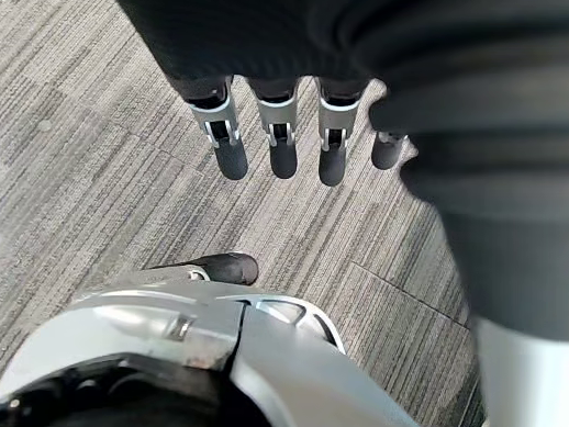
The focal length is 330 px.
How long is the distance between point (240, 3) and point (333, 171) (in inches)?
5.35

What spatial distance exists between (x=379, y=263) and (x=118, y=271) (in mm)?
419

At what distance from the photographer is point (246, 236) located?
0.56m

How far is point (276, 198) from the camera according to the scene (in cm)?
56.7

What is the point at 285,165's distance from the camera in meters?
0.19

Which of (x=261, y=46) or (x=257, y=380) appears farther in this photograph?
(x=257, y=380)

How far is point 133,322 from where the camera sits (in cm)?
13.6

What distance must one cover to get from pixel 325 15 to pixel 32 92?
61.3 cm

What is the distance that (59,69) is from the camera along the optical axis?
515 millimetres

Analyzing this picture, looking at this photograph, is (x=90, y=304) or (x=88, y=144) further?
(x=88, y=144)

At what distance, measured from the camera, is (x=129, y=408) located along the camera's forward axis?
0.10m

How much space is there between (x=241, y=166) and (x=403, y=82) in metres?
0.13

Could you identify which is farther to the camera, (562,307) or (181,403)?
(181,403)

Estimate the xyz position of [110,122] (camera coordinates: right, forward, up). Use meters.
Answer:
(-0.272, 0.520, 0.143)

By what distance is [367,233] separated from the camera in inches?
22.71

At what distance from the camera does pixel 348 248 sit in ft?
1.87

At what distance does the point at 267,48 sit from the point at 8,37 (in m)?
0.65

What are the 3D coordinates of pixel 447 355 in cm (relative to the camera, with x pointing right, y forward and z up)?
(27.4, 56.2, -23.7)

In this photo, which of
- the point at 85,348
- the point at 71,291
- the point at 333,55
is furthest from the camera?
the point at 71,291

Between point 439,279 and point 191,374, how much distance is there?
1.827 feet

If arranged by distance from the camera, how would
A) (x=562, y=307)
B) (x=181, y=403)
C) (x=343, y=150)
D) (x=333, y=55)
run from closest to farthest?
(x=562, y=307) → (x=333, y=55) → (x=181, y=403) → (x=343, y=150)

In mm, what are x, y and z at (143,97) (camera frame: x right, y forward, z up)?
(-225, 528, 186)

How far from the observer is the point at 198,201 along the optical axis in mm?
538
